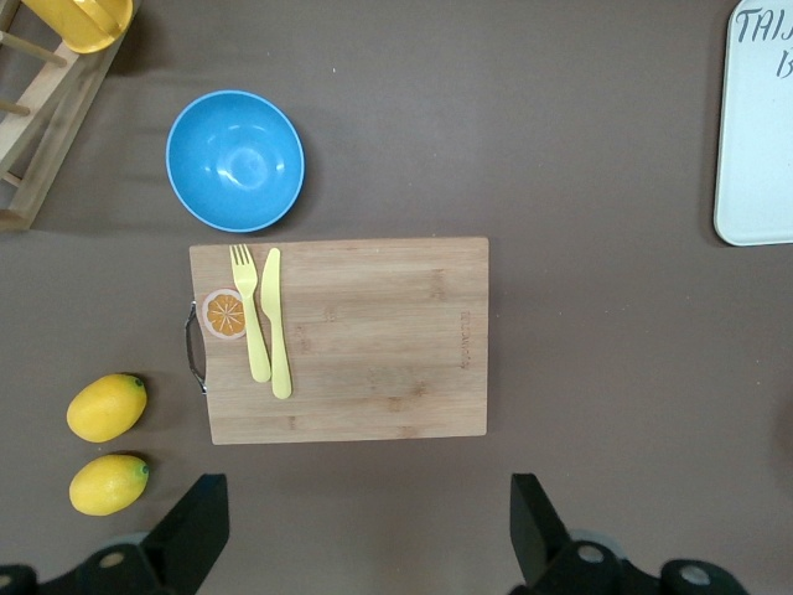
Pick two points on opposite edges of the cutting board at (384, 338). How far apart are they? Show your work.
Actual span ≈ 32.7 cm
Opposite edges: (204, 344), (488, 336)
Span in pixels = √((488 − 204)² + (344 − 336)²) = 284 px
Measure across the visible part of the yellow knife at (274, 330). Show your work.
Actual span ≈ 16.6 cm
Opposite edges: (268, 255), (281, 398)
Span in pixels = √((281 − 268)² + (398 − 255)²) = 144 px
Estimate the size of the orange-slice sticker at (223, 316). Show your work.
Actual span ≈ 5.7 cm
Opposite edges: (223, 289), (223, 339)
Span in pixels = 339 − 289 = 50 px
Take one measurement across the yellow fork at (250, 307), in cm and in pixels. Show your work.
Actual span ≈ 15.8 cm
Opposite edges: (239, 244), (264, 381)
Span in pixels = √((264 − 239)² + (381 − 244)²) = 139 px
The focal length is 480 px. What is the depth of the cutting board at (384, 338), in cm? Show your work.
Distance = focal length × actual span ÷ span in pixels = 480 × 32.7 ÷ 284 = 55.3 cm
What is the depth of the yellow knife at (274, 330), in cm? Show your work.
Distance = focal length × actual span ÷ span in pixels = 480 × 16.6 ÷ 144 = 55.3 cm
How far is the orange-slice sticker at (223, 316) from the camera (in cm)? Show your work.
Distance = focal length × actual span ÷ span in pixels = 480 × 5.7 ÷ 50 = 54.7 cm
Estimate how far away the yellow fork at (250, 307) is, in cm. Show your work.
Distance = focal length × actual span ÷ span in pixels = 480 × 15.8 ÷ 139 = 54.6 cm
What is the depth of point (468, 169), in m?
0.533
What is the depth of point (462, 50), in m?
0.510
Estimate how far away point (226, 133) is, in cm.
49.6
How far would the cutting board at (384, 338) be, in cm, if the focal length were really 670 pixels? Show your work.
Distance = focal length × actual span ÷ span in pixels = 670 × 32.7 ÷ 284 = 77.1 cm
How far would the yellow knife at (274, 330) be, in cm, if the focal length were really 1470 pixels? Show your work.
Distance = focal length × actual span ÷ span in pixels = 1470 × 16.6 ÷ 144 = 169.5 cm
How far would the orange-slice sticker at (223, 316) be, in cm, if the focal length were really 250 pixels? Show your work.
Distance = focal length × actual span ÷ span in pixels = 250 × 5.7 ÷ 50 = 28.5 cm
